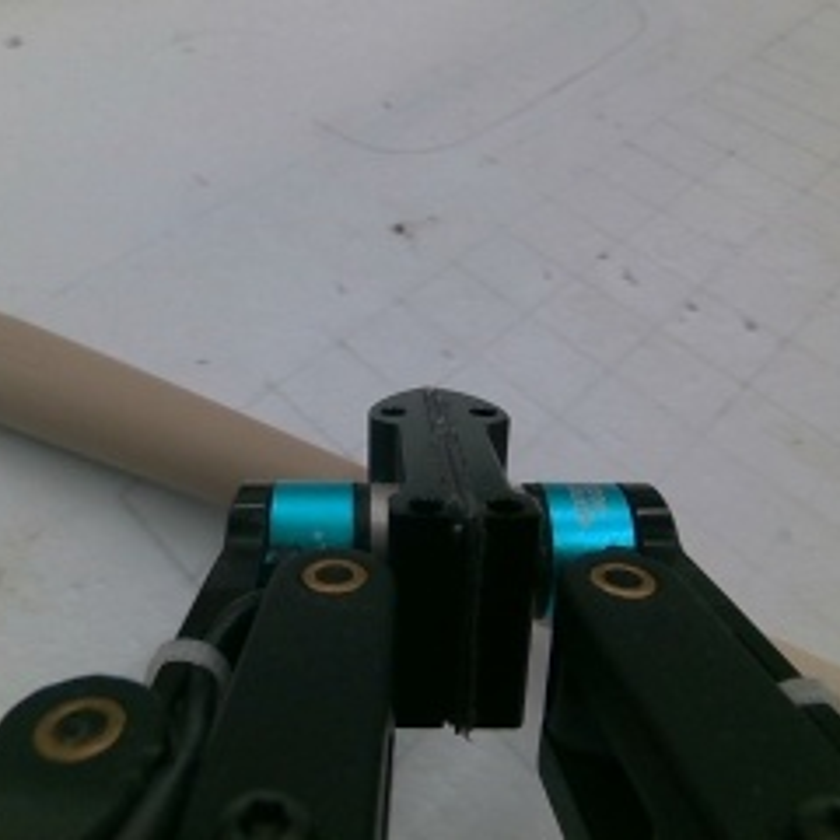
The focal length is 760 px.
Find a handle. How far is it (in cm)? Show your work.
Pixel: (54, 376)
Opposite edges: (84, 456), (121, 365)
Size in pixels = √((121 − 84)² + (456 − 365)²) = 98 px
True size ≈ 1.9 cm
Distance from the camera = focal length × true size / size in pixels = 760 × 1.9 / 98 = 14.7 cm
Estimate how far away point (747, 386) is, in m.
0.17
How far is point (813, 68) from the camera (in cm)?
25.6
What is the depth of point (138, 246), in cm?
19.0
